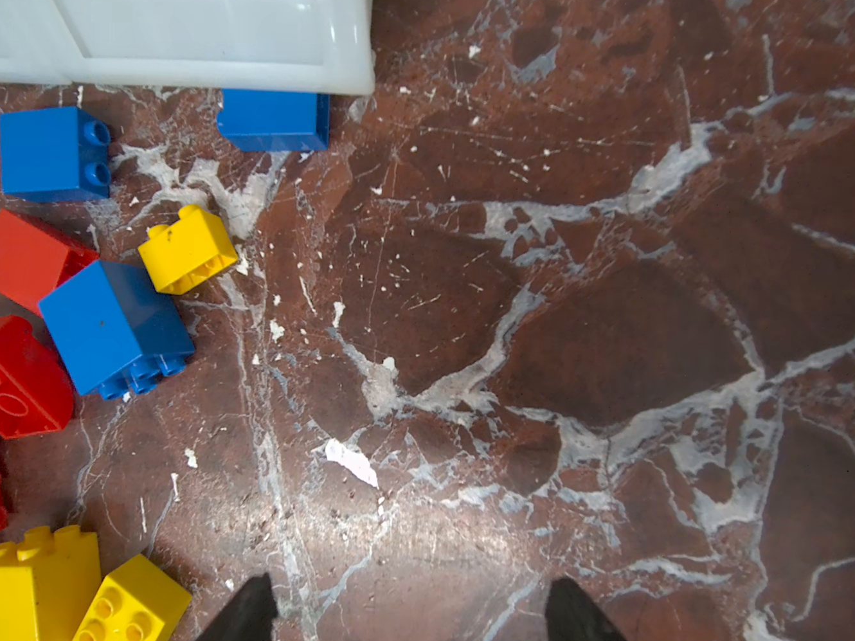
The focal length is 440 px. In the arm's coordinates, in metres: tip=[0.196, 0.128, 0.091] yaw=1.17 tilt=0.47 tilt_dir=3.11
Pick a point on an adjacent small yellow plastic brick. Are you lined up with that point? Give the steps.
Adjacent small yellow plastic brick: pixel (139, 605)
Going straight down, the gripper lands at: (438, 474)
Offset right in the image ~ -0.122 m
Offset up in the image ~ -0.052 m
Image right, in the arm's axes = (cos(yaw), sin(yaw)) = (cos(1.17), sin(1.17)) = (0.390, 0.921)
Image up, in the arm's axes = (-sin(yaw), cos(yaw)) = (-0.921, 0.390)
Move = offset right * image right + offset up * image up = -0.122 * (0.390, 0.921) + (-0.052) * (-0.921, 0.390) = (0.000, -0.133) m
Goal = tip + move = (0.196, 0.128) + (0.000, -0.133) = (0.196, -0.005) m
Distance to move = sqrt(0.000**2 + (-0.133)**2) = 0.133 m
Lined up (within 0.02 m)? 0.133 >= 0.02, so no
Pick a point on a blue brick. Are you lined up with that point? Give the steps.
Blue brick: pixel (54, 141)
Going straight down, the gripper lands at: (438, 474)
Offset right in the image ~ -0.159 m
Offset up in the image ~ 0.130 m
Image right, in the arm's axes = (cos(yaw), sin(yaw)) = (cos(1.17), sin(1.17)) = (0.390, 0.921)
Image up, in the arm's axes = (-sin(yaw), cos(yaw)) = (-0.921, 0.390)
Move = offset right * image right + offset up * image up = -0.159 * (0.390, 0.921) + 0.130 * (-0.921, 0.390) = (-0.182, -0.096) m
Goal = tip + move = (0.196, 0.128) + (-0.182, -0.096) = (0.014, 0.032) m
Distance to move = sqrt((-0.182)**2 + (-0.096)**2) = 0.206 m
Lined up (within 0.02 m)? 0.206 >= 0.02, so no
